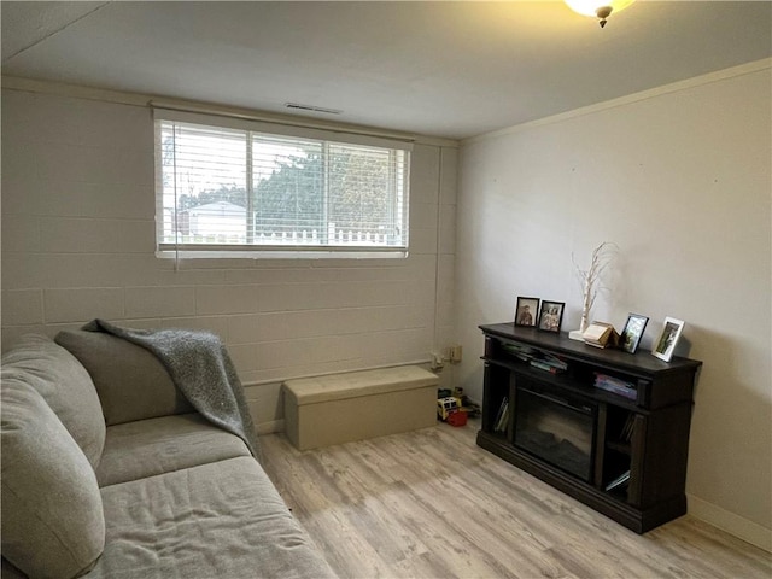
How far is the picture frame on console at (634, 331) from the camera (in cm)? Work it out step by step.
Endpoints: (639, 314), (625, 351)
Real span ≈ 21.0 cm
Span in pixels = √((639 − 625)² + (351 − 314)²) = 40 px
Focal length ≈ 490 px
Distance = focal length × real span ÷ span in pixels = 490 × 21.0 ÷ 40 = 257.2 cm
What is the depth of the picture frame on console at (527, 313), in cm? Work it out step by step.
Endpoints: (528, 296), (525, 327)
Real span ≈ 20.8 cm
Span in pixels = √((528 − 525)² + (327 − 296)²) = 31 px
Distance = focal length × real span ÷ span in pixels = 490 × 20.8 ÷ 31 = 328.8 cm
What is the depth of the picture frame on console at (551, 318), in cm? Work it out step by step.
Endpoints: (554, 301), (549, 332)
Real span ≈ 20.2 cm
Span in pixels = √((554 − 549)² + (332 − 301)²) = 31 px
Distance = focal length × real span ÷ span in pixels = 490 × 20.2 ÷ 31 = 319.3 cm
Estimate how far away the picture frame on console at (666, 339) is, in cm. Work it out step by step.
Endpoints: (676, 318), (660, 360)
Real span ≈ 22.6 cm
Span in pixels = √((676 − 660)² + (360 − 318)²) = 45 px
Distance = focal length × real span ÷ span in pixels = 490 × 22.6 ÷ 45 = 246.1 cm
